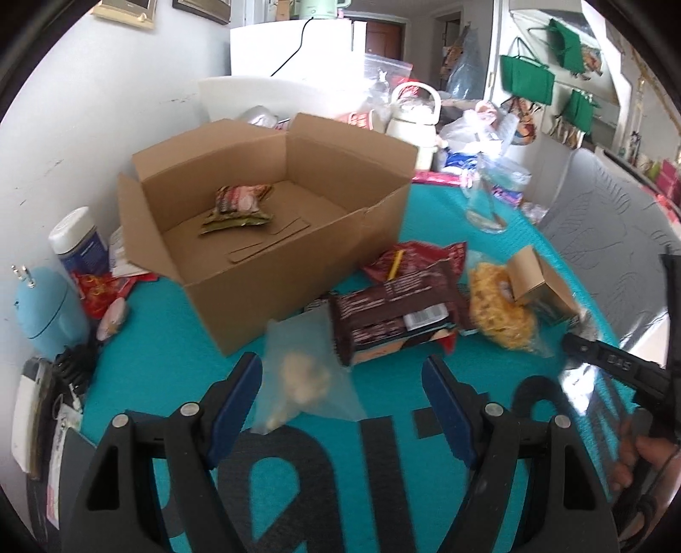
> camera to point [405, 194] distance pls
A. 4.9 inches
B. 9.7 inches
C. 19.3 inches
B.
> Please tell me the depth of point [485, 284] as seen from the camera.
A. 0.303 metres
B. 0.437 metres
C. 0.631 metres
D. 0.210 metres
D.
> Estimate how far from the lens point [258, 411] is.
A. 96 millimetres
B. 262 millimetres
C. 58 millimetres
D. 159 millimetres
D.
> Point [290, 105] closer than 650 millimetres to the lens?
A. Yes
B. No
A.
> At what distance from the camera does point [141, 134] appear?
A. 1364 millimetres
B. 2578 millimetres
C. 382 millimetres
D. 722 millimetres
C.
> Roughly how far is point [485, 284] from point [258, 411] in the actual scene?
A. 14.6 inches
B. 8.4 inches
B.
